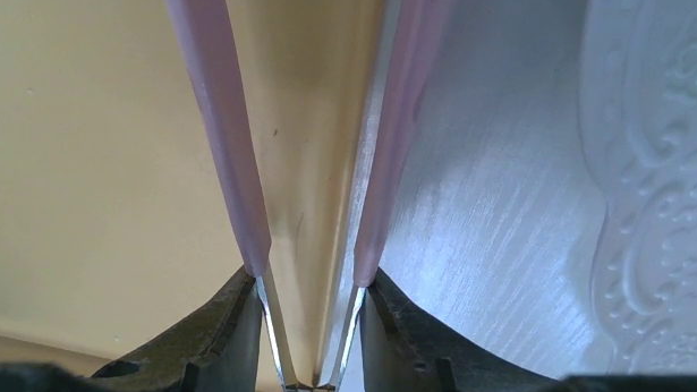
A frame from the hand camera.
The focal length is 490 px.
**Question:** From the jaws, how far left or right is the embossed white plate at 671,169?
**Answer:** 8.0 centimetres right

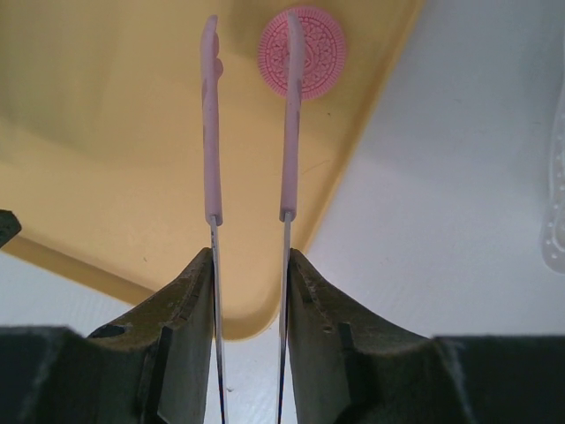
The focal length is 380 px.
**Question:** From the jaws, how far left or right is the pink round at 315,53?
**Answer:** 3.1 centimetres right

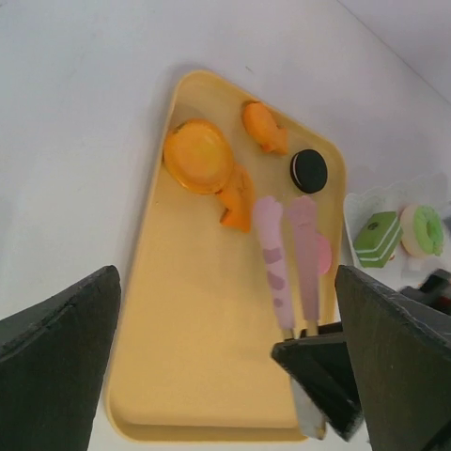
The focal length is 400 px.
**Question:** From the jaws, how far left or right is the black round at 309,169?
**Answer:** 8.4 centimetres right

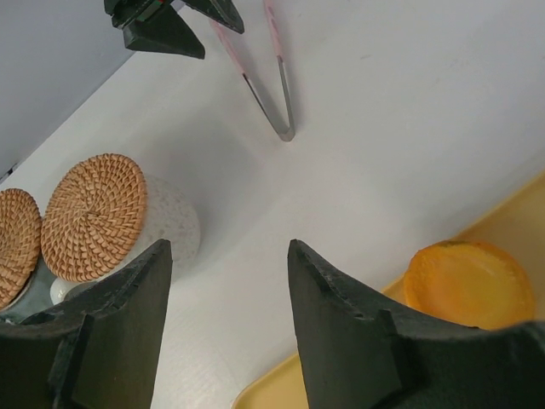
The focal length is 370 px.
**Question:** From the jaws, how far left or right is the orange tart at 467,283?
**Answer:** 13.5 centimetres right

